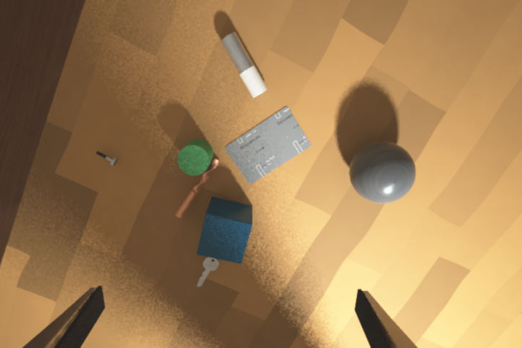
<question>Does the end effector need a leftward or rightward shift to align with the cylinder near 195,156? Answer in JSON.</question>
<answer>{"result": "left"}</answer>
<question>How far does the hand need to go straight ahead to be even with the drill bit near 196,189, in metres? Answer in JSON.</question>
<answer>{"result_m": 0.235}</answer>
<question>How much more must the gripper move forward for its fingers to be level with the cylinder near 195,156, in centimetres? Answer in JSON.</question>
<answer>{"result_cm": 20.7}</answer>
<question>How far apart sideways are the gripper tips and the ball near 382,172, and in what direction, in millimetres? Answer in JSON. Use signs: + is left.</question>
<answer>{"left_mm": -136}</answer>
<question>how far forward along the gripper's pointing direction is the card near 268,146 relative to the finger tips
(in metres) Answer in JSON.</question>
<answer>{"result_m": 0.241}</answer>
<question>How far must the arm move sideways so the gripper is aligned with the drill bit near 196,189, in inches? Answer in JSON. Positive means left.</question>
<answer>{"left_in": 2.2}</answer>
